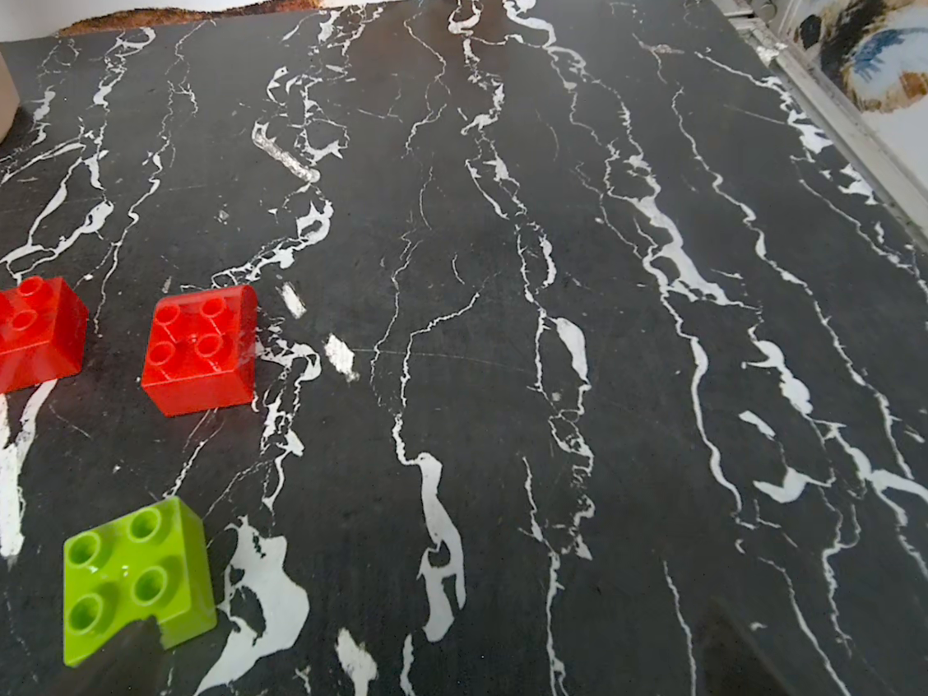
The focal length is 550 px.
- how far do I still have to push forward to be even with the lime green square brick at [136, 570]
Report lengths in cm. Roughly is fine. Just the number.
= 4
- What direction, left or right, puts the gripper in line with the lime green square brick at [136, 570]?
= left
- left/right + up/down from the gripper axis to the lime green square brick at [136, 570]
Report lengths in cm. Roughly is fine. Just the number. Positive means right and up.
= (-8, -3)
